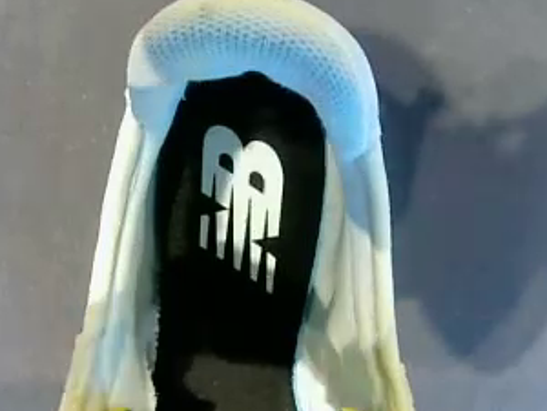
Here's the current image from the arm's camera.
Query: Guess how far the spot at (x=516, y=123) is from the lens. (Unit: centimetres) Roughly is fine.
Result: ~18 centimetres
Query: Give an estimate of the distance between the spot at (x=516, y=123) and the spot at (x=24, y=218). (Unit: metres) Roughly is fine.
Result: ~0.27 metres
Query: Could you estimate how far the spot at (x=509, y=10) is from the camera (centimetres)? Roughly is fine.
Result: ~17 centimetres
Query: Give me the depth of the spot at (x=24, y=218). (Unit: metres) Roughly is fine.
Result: ~0.17 metres
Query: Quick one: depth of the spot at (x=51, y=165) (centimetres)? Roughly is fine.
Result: ~17 centimetres
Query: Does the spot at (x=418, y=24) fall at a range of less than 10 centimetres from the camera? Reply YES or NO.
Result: NO
